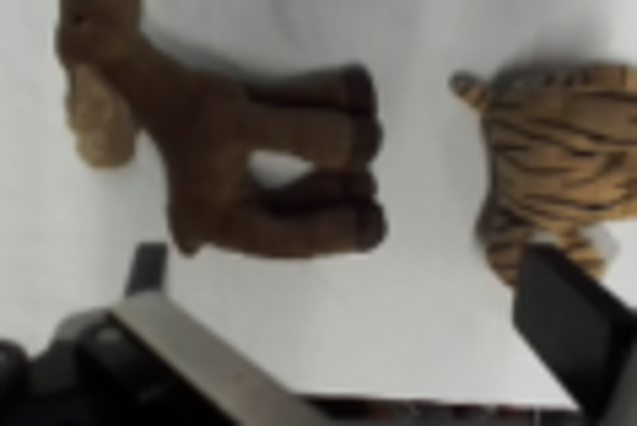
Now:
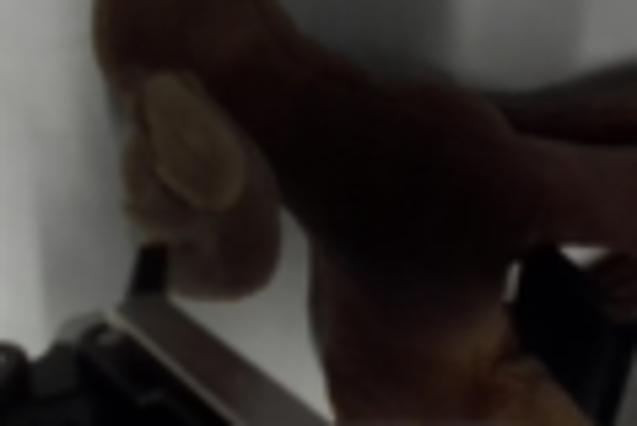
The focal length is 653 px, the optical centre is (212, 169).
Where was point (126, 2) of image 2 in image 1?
[70, 29]
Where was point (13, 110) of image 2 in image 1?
[19, 68]
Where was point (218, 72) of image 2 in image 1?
[106, 61]
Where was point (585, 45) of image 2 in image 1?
[301, 57]
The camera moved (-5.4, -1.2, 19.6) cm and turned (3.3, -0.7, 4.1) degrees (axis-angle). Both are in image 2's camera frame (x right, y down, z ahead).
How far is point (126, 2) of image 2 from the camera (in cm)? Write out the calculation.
Match in image 1: (70, 29)
Lens distortion: small
With the camera's turn undone = (70, 29) rotated by (-3.3, 0.7, -4.1) degrees = (72, 78)
Disparity in y = 78 - 2 = 76 px
Pixels from centre = 78 - 169 = -91 px
Depth = (focal length · move down - pixels from centre · move ahead) / disparity = (653 · (-1.2) - (-91) · 19.6) / 76 = (-783.6 - (-1783.6)) / 76 = 1000 / 76 = 13.2 cm
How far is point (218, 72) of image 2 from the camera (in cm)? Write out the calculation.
Match in image 1: (106, 61)
Lens distortion: small
With the camera's turn undone = (106, 61) rotated by (-3.3, 0.7, -4.1) degrees = (109, 107)
Disparity in x = 109 - 218 = -109 px
Pixels from centre = 109 - 212 = -103 px
Depth = (focal length · move right - pixels from centre · move ahead) / disparity = (653 · (-5.4) - (-103) · 19.6) / (-109) = (-3526.2 - (-2018.8)) / (-109) = -1507.4 / (-109) = 13.8 cm
